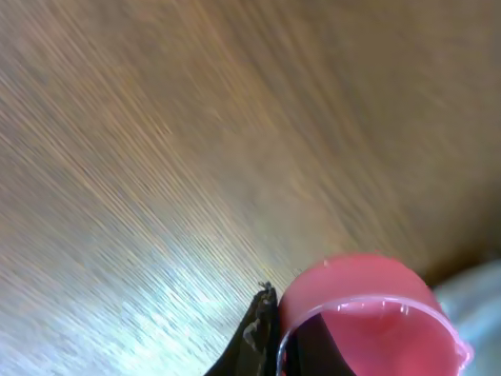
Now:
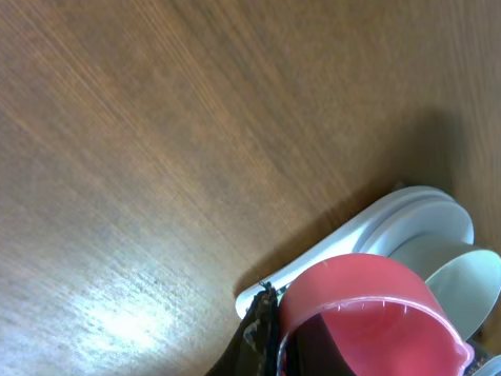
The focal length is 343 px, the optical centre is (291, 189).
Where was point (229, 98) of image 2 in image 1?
[303, 155]
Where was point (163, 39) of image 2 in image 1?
[237, 91]
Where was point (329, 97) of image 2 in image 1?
[417, 155]
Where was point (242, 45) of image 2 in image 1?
[323, 98]
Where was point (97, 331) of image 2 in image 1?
out of view
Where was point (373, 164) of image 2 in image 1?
[460, 230]
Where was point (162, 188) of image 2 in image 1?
[221, 246]
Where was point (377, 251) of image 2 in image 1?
hidden
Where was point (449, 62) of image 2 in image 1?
out of view
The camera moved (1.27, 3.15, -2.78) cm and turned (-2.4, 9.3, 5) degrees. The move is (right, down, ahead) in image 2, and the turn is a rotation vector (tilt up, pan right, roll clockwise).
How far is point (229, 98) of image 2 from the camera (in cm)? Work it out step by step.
Same point in image 1: (303, 155)
Lens distortion: small
Corrected for the turn = (303, 155) rotated by (2.4, -9.3, -5) degrees = (243, 142)
Disparity in y = 142 − 98 = 44 px
Pixels from centre = 142 − 189 = -47 px
Depth = (focal length × move down − pixels from centre × move ahead) ÷ disparity = (343 × 3.15 − (-47) × (-2.78)) ÷ 44 = (1080.45 − 130.66) ÷ 44 = 949.79 ÷ 44 = 21.6 cm
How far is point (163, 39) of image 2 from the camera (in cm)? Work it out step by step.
Same point in image 1: (237, 91)
Lens distortion: small
Corrected for the turn = (237, 91) rotated by (2.4, -9.3, -5) degrees = (167, 79)
Disparity in y = 79 − 39 = 40 px
Pixels from centre = 79 − 189 = -110 px
Depth = (focal length × move down − pixels from centre × move ahead) ÷ disparity = (343 × 3.15 − (-110) × (-2.78)) ÷ 40 = (1080.45 − 305.8) ÷ 40 = 774.65 ÷ 40 = 19.4 cm
